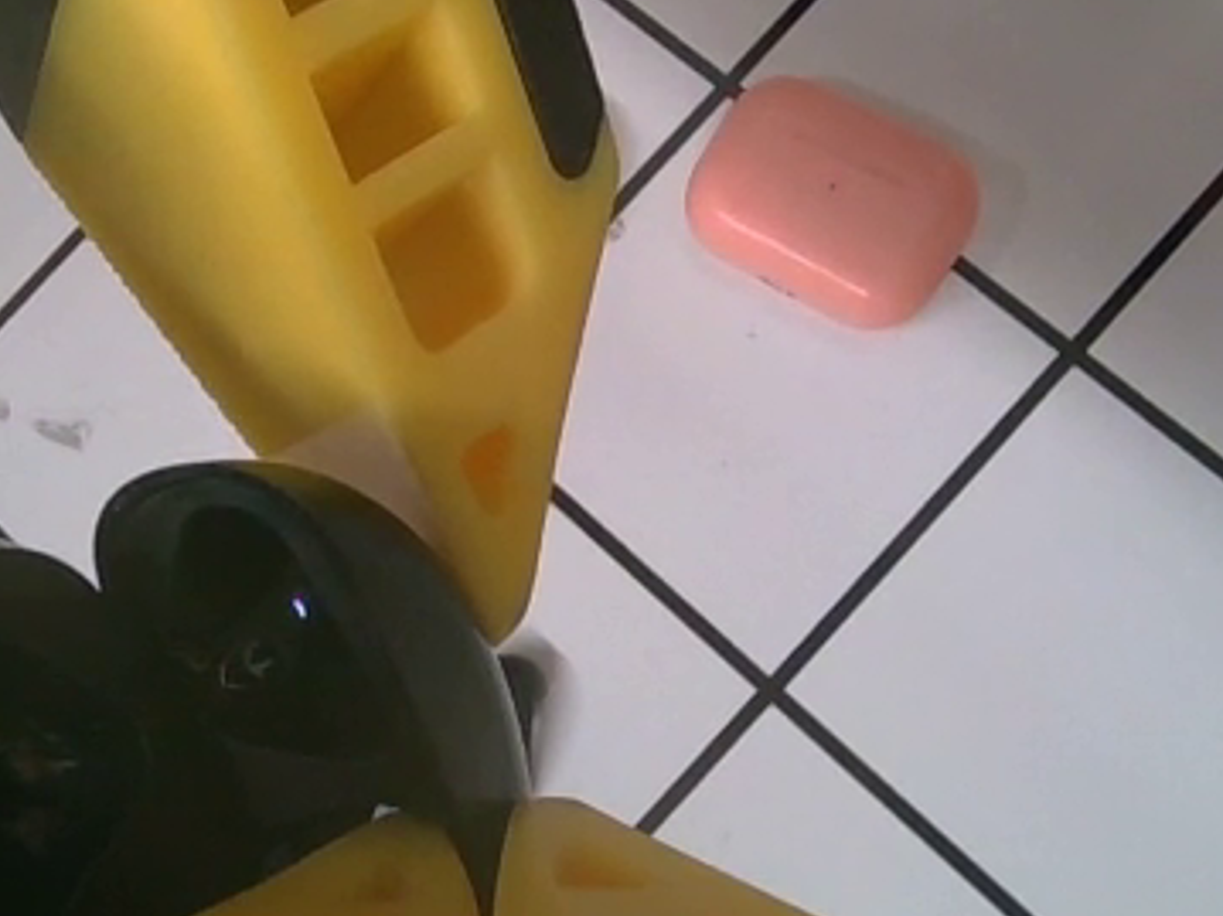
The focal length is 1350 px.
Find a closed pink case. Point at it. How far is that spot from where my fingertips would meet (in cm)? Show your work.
Where the fingertips would meet: pixel (488, 885), depth ~ 9.3 cm
Closed pink case: pixel (832, 195), depth ~ 29.2 cm
Forward = object depth - fingertip depth = 29.2 - 9.3 = 19.9 cm
Right of the fingertips ~ 7.9 cm
Down from the fingertips ~ -7.6 cm
Total distance = sqrt(forward**2 + right**2 + down**2) = sqrt(19.9**2 + 7.9**2 + (-7.6)**2) = 22.7 cm
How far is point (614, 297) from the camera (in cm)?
31.6
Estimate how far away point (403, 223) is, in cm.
9.0
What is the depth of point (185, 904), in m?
0.088
